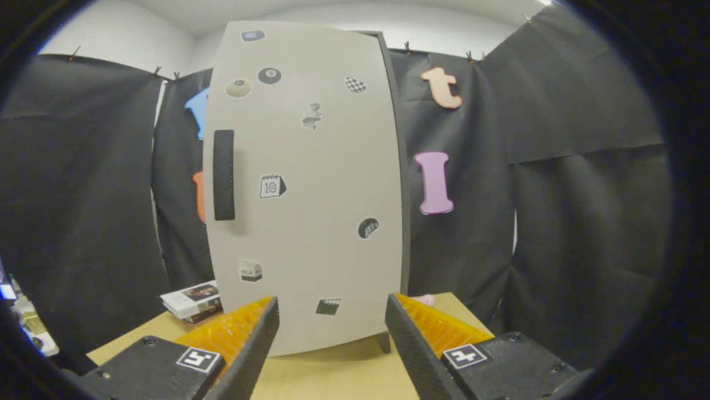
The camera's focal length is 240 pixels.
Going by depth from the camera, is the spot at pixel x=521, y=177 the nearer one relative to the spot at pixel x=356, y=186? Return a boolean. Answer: False
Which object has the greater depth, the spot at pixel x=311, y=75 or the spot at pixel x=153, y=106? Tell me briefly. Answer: The spot at pixel x=153, y=106, by depth.
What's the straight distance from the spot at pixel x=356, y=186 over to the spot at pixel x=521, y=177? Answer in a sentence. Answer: I'd say 93.5 cm.
